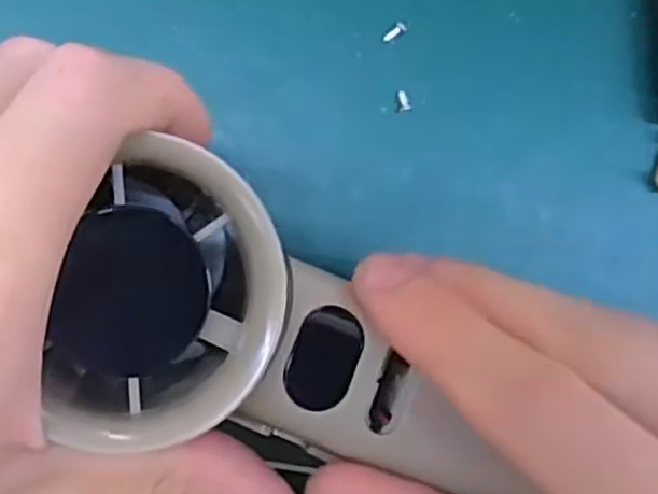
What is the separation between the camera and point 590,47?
0.218 m

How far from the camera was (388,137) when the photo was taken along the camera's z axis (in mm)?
207

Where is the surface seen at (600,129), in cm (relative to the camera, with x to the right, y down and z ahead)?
(7.3, -3.2, 21.9)

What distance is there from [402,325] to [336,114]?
0.075 m

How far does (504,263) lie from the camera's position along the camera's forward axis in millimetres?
211

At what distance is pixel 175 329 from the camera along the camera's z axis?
14.7cm

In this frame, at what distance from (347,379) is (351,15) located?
0.326ft

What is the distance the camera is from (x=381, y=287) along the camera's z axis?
0.156 metres

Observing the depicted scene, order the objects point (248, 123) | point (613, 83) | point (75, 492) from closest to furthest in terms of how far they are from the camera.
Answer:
point (75, 492) < point (248, 123) < point (613, 83)

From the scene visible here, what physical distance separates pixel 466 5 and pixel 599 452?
12.8 centimetres

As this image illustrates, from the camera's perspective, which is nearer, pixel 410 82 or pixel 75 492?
pixel 75 492

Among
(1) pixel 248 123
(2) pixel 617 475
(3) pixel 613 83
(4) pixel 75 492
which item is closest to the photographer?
(2) pixel 617 475

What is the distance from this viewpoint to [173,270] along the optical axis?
5.79 inches

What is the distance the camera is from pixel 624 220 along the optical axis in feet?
0.726

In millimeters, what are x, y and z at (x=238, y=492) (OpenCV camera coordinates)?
(-18, 47, 155)

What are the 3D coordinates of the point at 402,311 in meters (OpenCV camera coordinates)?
(0.014, 0.012, 0.151)

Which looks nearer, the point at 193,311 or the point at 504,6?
the point at 193,311

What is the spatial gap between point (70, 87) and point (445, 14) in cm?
12.0

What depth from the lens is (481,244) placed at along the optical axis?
0.211 meters

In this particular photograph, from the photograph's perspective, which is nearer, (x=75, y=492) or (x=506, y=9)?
(x=75, y=492)

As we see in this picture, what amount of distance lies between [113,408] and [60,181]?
0.048m

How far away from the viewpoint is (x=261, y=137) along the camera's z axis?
0.654 ft
